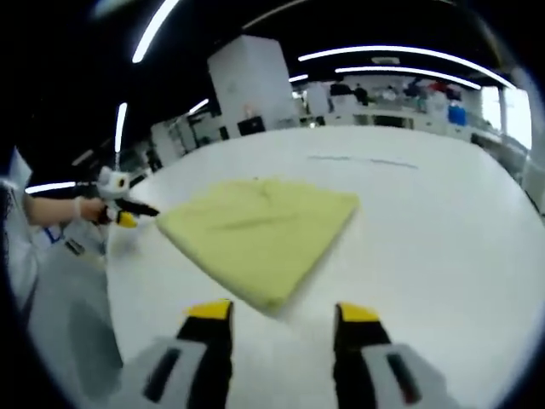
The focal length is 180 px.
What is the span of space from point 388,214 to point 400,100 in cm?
595.6

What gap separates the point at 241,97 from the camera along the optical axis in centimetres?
250.4

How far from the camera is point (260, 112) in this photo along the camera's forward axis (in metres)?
2.58

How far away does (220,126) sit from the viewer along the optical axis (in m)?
3.08

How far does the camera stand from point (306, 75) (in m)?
4.03

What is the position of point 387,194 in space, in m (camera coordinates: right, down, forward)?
(0.171, -0.038, 0.246)

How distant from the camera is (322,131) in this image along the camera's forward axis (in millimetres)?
812

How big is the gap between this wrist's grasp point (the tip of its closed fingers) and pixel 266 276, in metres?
0.05

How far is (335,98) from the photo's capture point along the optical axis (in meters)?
2.00

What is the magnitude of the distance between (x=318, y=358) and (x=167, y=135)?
6.41 meters

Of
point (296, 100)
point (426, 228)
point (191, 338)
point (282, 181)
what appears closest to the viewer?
point (191, 338)

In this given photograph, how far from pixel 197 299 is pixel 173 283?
55mm

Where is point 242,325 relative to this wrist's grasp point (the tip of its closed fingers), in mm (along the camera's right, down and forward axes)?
(-44, 38, 5)

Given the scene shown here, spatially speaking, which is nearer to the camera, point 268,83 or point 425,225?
point 425,225

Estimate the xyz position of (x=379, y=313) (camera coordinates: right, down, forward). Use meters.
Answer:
(0.080, 0.076, 0.114)

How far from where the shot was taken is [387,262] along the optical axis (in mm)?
152

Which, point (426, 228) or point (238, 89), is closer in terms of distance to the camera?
point (426, 228)

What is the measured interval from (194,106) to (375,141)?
556.6 centimetres

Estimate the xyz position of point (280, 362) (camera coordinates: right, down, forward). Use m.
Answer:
(0.000, 0.106, 0.101)

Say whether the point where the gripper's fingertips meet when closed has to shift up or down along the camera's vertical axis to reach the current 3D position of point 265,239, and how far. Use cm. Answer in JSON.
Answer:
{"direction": "up", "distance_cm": 3.0}

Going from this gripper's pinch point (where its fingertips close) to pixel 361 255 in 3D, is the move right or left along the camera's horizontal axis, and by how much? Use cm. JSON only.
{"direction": "right", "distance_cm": 7.3}

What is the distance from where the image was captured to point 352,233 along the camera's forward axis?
19.9cm

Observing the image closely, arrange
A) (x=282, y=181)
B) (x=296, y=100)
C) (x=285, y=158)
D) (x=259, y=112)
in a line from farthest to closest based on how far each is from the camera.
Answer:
(x=259, y=112), (x=296, y=100), (x=285, y=158), (x=282, y=181)

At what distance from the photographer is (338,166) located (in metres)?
0.38

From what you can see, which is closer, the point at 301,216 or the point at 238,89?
the point at 301,216

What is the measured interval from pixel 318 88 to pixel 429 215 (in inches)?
101.43
